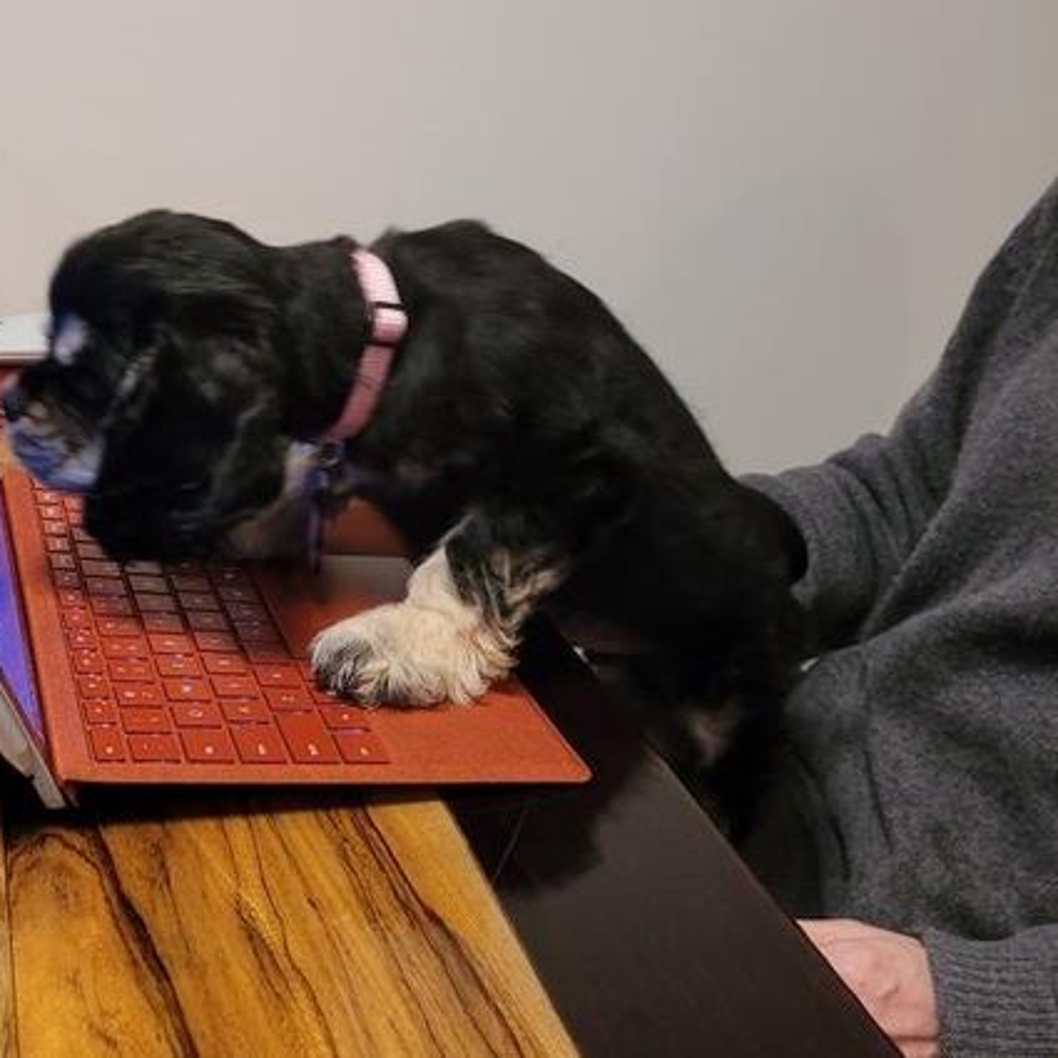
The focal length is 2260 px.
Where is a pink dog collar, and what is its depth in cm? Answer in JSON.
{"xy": [359, 394], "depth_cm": 97.1}
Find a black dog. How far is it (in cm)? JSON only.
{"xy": [439, 459], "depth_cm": 99.1}
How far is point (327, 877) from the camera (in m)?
0.787
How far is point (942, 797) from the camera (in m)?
0.987
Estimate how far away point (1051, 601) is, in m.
0.967
